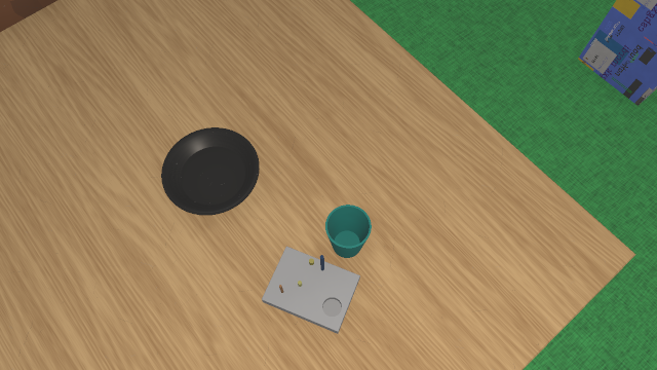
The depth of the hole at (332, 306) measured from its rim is 0.4 in.
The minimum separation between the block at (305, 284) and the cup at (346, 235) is 0.8 in.
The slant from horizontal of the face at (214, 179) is 0 deg.
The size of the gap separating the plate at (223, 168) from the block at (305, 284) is 4.1 in.
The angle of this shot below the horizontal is 65 deg.
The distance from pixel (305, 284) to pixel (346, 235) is 4.2 in.
